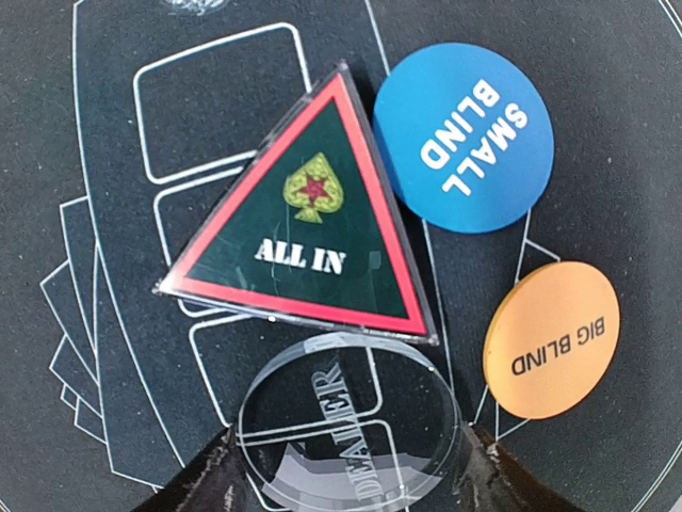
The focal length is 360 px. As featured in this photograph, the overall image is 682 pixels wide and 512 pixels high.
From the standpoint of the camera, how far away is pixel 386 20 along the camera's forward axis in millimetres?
80

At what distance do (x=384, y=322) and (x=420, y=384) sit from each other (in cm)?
2.4

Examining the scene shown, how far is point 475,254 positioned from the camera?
0.089 metres

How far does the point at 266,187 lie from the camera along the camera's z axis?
74mm

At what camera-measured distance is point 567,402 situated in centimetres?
9.3

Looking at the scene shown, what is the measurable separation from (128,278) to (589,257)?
13.1 cm

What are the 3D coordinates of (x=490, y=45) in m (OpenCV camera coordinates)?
(0.039, -0.057, 0.082)

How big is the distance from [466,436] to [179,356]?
3.11 inches

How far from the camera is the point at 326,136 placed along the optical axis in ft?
0.241

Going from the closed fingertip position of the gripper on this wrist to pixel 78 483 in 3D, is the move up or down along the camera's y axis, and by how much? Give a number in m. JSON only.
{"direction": "down", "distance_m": 0.035}

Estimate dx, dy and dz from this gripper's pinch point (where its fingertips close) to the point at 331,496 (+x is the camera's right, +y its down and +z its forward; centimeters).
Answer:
(-0.6, 1.4, -0.6)

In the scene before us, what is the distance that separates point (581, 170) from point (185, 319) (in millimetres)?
117

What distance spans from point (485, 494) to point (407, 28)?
115 mm

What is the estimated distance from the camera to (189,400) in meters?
0.090

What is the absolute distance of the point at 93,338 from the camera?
8.7 centimetres

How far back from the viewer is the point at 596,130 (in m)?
0.086

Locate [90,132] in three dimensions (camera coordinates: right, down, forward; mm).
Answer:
(-71, -34, 79)

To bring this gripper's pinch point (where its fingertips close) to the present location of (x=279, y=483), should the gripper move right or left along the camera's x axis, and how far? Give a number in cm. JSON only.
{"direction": "left", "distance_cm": 2.0}

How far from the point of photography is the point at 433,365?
9.0cm

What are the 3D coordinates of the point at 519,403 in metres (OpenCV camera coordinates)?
(0.051, 0.044, 0.092)

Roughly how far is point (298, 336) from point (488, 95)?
7.8 centimetres

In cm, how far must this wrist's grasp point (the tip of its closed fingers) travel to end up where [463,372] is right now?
3.8
